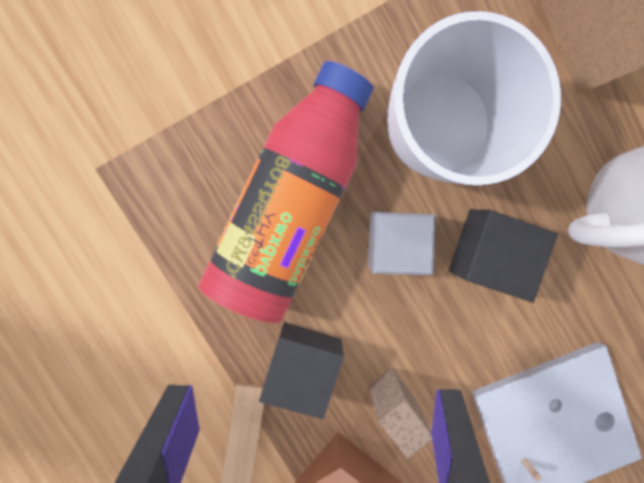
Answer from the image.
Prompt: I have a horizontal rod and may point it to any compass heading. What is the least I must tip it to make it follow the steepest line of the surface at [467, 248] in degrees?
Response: 90°

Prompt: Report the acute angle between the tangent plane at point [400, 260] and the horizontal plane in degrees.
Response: 0°

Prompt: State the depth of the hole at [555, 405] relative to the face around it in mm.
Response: 5 mm

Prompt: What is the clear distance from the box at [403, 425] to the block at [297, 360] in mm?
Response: 25 mm

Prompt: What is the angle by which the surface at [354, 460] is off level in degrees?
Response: 90°

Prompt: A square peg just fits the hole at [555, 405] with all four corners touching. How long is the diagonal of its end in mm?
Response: 9 mm

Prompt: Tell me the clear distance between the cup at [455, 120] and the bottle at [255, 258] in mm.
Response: 10 mm

